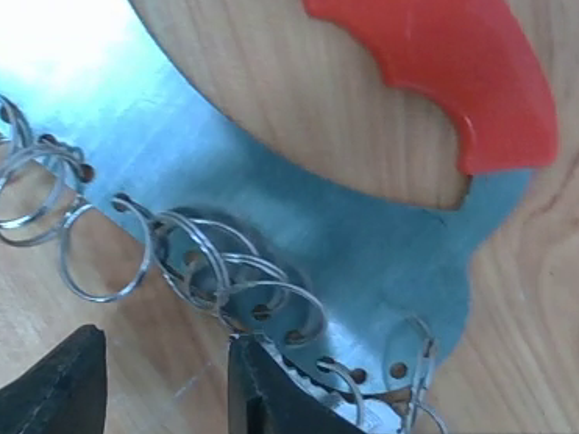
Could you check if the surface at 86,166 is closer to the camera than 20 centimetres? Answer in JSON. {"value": true}
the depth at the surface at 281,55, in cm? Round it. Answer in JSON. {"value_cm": 14}
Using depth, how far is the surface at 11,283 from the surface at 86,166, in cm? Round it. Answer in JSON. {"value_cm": 3}
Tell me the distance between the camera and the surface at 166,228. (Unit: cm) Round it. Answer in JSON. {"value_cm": 15}
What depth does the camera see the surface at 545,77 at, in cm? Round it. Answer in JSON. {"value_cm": 15}
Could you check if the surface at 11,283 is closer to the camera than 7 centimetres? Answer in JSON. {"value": false}
